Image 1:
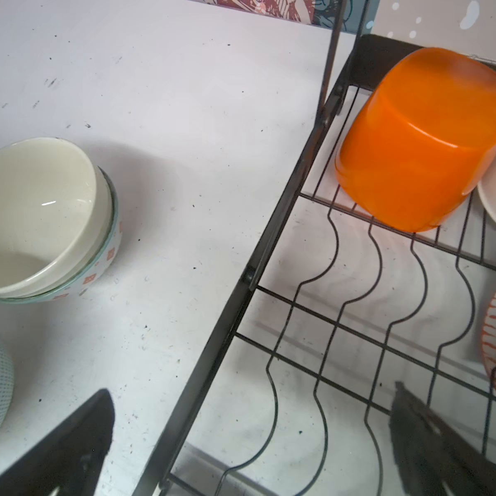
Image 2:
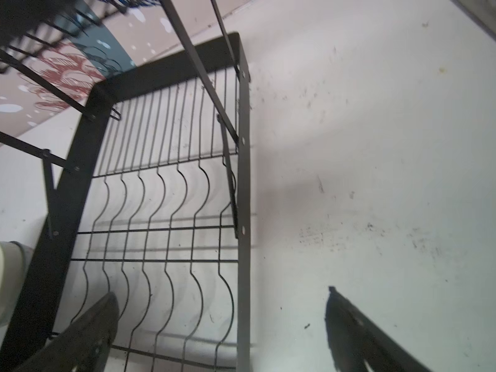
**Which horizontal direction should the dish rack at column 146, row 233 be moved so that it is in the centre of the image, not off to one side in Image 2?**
Right.

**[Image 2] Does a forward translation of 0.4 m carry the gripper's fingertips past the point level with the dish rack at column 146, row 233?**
Yep.

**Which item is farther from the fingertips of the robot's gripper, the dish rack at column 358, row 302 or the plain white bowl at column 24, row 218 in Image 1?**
The plain white bowl.

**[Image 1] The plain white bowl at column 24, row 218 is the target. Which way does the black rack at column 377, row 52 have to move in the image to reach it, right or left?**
Left.

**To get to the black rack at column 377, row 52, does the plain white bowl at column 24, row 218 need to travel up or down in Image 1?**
Up.

